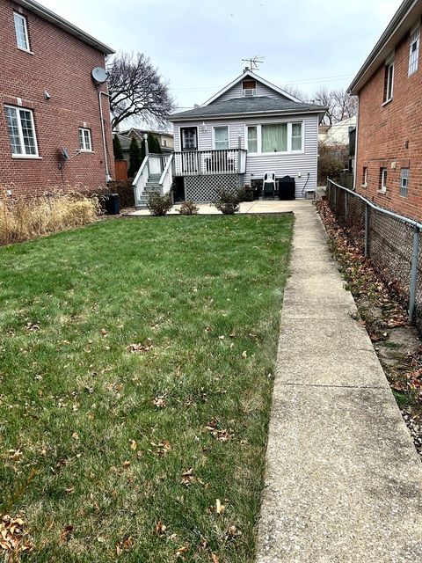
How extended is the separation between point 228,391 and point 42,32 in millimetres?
15932

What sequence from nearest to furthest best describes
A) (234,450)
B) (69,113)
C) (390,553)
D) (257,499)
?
(390,553)
(257,499)
(234,450)
(69,113)

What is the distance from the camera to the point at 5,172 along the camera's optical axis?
12.7m

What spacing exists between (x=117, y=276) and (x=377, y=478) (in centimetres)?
506

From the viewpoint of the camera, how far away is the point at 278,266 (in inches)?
265

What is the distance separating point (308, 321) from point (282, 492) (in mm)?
2483

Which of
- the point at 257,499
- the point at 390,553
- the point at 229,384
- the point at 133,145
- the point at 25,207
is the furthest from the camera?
the point at 133,145

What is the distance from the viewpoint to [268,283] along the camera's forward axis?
19.1ft

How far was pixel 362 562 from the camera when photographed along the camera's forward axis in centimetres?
168

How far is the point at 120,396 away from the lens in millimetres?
3096

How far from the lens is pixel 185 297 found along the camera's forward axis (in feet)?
17.5

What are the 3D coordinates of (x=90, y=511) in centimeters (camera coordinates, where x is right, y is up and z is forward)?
(-61, -116, 204)

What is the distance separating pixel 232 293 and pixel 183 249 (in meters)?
3.29

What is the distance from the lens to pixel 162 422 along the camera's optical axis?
275 cm

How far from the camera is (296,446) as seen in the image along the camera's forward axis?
2.43 meters

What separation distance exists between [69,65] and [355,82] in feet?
36.0

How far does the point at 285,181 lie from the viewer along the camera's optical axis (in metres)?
18.8

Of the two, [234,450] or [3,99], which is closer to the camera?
[234,450]

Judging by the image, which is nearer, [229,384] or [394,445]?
[394,445]

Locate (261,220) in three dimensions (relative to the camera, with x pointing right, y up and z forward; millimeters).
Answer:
(1513, 1829, 12117)

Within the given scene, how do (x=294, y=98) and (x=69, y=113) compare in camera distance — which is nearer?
(x=69, y=113)

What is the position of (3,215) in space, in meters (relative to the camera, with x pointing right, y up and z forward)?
(-5.10, 1.61, 9.94)

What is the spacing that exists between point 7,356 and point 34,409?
1068 mm
